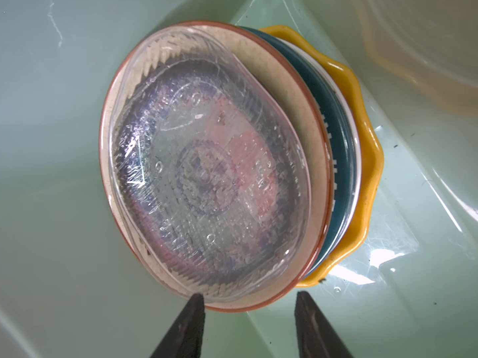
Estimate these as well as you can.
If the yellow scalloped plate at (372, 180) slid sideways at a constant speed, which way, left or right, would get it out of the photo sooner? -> right
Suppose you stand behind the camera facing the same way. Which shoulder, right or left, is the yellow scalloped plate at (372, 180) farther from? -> left
